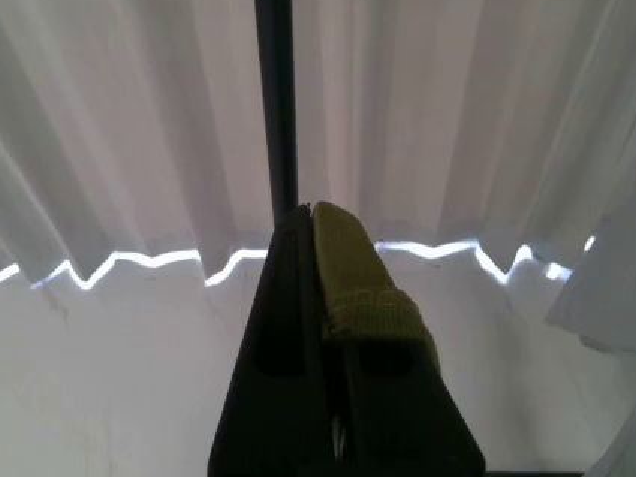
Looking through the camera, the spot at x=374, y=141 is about 3.8 ft away.
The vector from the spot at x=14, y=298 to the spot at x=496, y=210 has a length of 4.5 ft.
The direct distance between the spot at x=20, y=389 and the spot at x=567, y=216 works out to 4.8 ft.
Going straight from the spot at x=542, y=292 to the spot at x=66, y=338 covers 4.2 ft.
